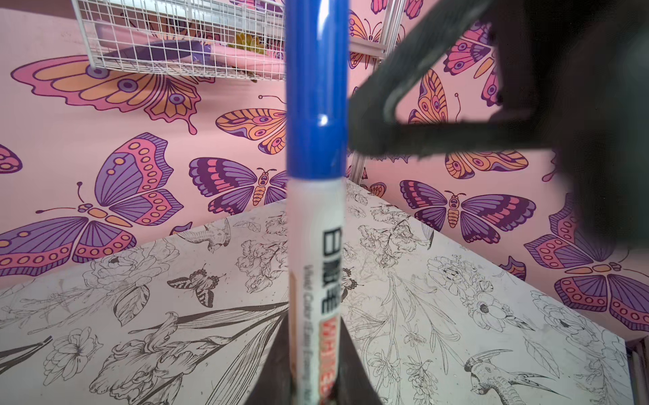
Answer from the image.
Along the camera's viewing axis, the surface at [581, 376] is 14.4 in out.
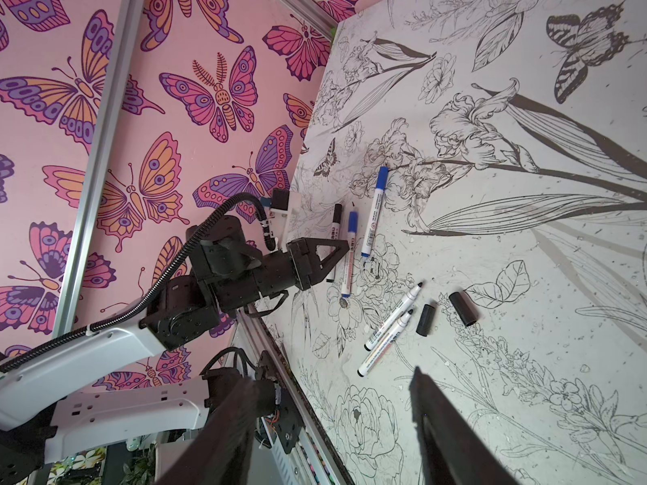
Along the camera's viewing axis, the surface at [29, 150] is 20.4 in out.
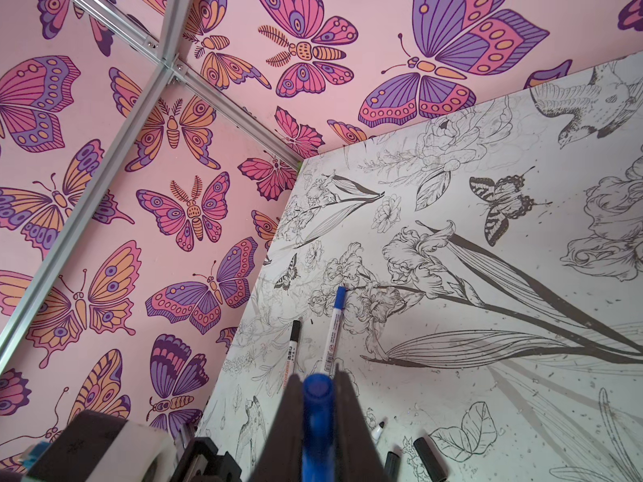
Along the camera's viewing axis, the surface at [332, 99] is 21.2 in out.
